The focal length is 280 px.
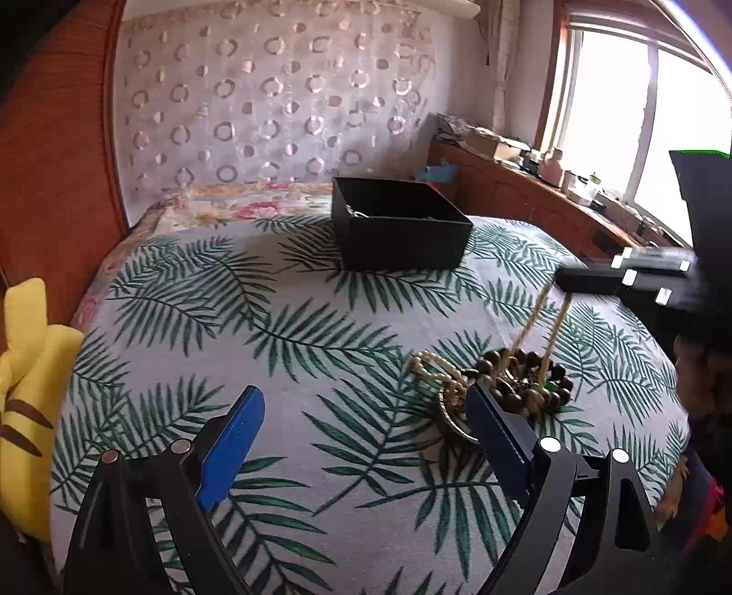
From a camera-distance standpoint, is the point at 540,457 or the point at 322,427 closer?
the point at 540,457

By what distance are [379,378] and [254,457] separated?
0.093m

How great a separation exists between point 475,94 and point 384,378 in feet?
8.310

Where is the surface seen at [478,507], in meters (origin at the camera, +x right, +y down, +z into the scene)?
(0.063, 0.109, 0.119)

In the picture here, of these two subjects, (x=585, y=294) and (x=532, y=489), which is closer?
(x=532, y=489)

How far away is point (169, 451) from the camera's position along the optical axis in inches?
2.45

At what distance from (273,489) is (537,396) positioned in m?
0.170

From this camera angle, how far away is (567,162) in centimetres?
121.5

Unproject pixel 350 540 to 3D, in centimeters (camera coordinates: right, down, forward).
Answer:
(-0.7, 11.2, 10.4)

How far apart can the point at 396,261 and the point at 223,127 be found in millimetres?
1943

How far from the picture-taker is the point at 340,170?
6.414ft

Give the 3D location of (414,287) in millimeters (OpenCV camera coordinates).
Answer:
(46, -22, 262)

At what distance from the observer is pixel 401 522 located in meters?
0.113

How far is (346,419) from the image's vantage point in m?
0.156

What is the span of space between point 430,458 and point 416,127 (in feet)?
7.651

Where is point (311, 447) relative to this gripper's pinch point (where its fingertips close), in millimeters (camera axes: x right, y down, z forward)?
(-30, 40, 10)

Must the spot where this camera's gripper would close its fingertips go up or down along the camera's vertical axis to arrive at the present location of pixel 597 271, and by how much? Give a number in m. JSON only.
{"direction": "up", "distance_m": 0.058}

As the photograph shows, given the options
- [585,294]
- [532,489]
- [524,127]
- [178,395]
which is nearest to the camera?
[532,489]

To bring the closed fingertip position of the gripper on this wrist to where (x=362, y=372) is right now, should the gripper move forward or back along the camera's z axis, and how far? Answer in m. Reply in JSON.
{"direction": "forward", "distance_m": 0.053}

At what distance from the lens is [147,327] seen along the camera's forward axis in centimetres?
18.3

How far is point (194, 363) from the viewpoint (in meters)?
0.168

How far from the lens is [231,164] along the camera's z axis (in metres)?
1.631

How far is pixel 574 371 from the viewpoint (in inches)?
7.87

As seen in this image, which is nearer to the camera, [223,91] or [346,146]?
[223,91]

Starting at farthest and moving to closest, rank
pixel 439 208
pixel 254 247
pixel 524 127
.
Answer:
pixel 524 127
pixel 439 208
pixel 254 247

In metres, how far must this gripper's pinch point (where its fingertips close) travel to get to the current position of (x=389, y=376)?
0.056

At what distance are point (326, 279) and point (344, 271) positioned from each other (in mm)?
22
